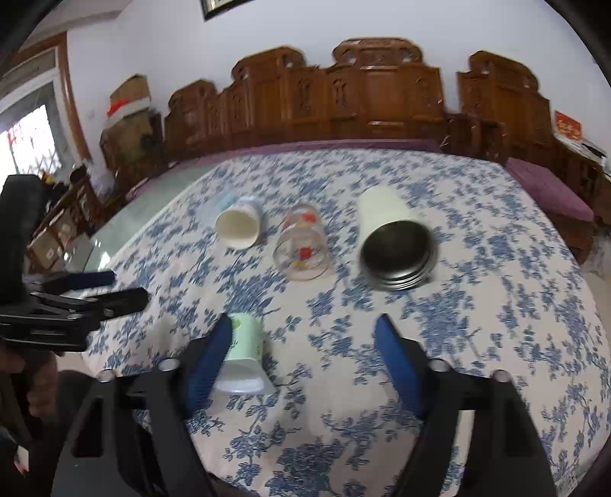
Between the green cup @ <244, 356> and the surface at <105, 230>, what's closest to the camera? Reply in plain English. The green cup @ <244, 356> sits closer.
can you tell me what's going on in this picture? a gripper's open jaws are over a table with several cups lying on their sides, with carved wooden seating along the wall behind.
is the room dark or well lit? well lit
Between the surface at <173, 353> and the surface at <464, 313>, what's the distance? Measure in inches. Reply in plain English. Best guess: 13.4 inches.
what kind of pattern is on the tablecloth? a blue floral print on white
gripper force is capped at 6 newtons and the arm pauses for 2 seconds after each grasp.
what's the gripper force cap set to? the gripper force is capped at 6 newtons.
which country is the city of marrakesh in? marrakesh is in morocco.
